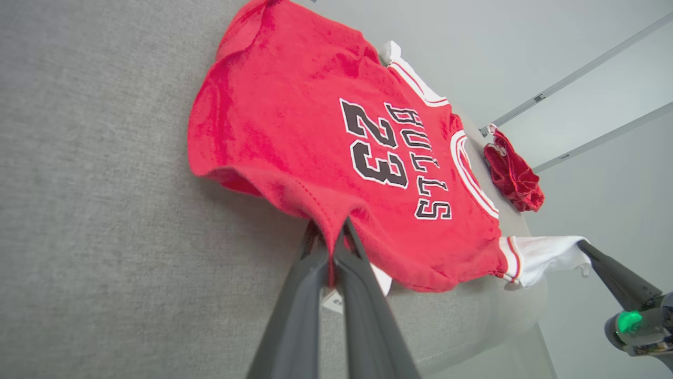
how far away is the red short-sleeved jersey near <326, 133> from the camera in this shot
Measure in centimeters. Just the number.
23
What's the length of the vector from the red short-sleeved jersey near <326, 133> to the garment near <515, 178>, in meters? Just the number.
0.42
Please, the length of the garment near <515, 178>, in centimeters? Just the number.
17
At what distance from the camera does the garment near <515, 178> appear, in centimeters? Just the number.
48
